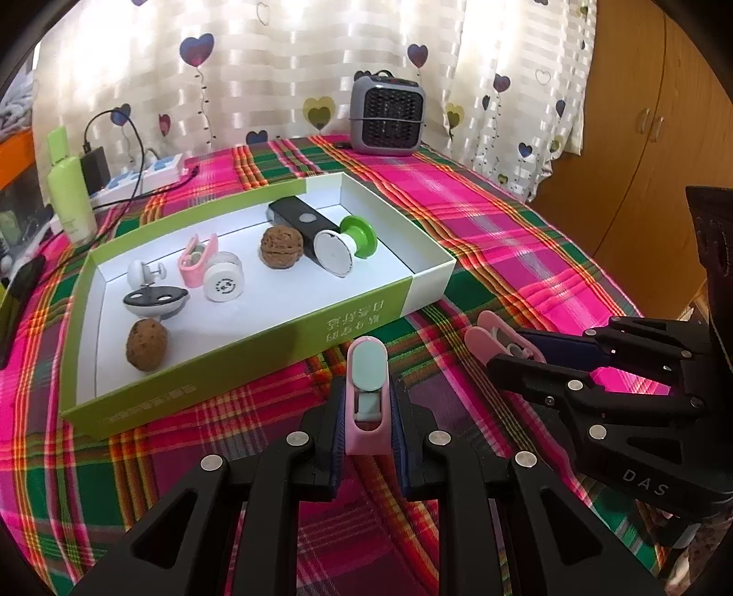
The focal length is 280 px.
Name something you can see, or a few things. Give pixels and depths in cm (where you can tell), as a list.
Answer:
- pink clip (197, 257): 17.8 cm
- green-and-white box (257, 339): 11.5 cm
- green bottle (71, 193)
- dark phone (19, 298)
- black bar (300, 220): 19.9 cm
- grey fan heater (388, 115): 34.7 cm

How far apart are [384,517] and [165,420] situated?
0.387 ft

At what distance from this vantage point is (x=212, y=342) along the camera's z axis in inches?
5.83

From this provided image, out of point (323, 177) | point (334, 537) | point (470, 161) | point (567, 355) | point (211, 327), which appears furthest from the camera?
point (470, 161)

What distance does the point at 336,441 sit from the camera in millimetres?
81

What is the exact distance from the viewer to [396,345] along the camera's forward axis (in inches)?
6.37

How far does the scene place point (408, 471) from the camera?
0.070 metres

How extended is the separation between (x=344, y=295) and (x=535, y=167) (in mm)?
892

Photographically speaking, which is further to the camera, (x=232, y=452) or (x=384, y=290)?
(x=384, y=290)

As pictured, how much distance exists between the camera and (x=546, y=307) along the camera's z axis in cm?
20.0

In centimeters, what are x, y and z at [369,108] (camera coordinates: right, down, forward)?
(0.5, -29.6, 33.5)

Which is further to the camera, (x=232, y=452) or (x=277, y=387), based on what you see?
(x=277, y=387)

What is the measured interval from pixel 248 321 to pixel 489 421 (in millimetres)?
151

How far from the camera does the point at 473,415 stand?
0.450 feet

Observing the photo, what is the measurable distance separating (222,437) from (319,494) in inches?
2.95

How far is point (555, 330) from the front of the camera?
0.183 m

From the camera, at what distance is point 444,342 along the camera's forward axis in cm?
16.6

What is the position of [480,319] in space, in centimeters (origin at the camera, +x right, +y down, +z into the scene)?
(6.3, 0.4, 14.7)
